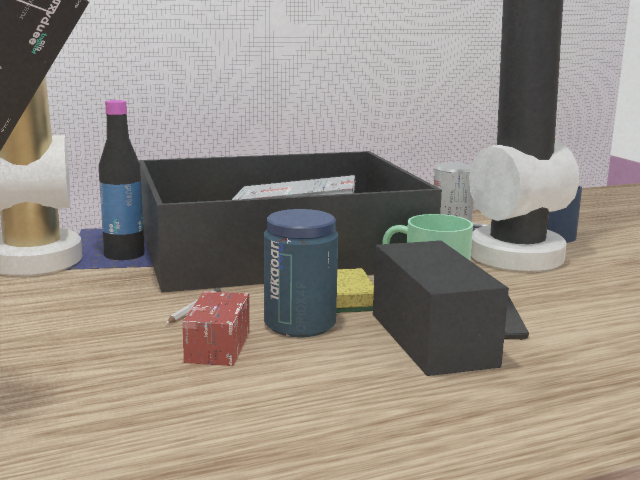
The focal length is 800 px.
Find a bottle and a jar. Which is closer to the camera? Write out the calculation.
Bottle: at (120, 188), depth ≈ 115.4 cm
Jar: at (300, 272), depth ≈ 90.4 cm
Comparison: 90.4 < 115.4
Answer: jar
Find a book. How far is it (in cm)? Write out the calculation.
Position in the image: (299, 188)
Edge pixels: (235, 196), (354, 184)
Apparent size = √((354 - 235)² + (196 - 184)²) = 120 px
Real size ≈ 18.2 cm
Depth = focal length · real size / apparent size = 800 · 18.2 / 120 = 121.3 cm
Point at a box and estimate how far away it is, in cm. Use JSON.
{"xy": [216, 328], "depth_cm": 84.6}
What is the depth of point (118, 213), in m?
1.164
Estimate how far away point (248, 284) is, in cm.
109.4
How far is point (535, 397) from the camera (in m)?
0.803
